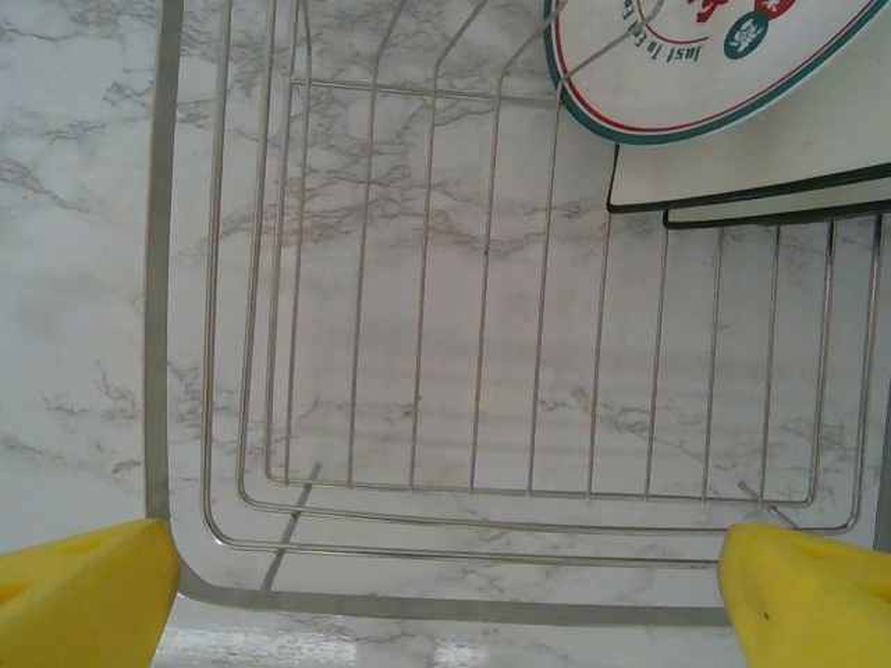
**Left or right: which direction should I push the racked round plate at (x=695, y=54) to widen its gap from the photo's centre line?**
Right

**Would the dish rack at (x=158, y=279) sit on the left once the photo is rotated through 180 degrees?**
No

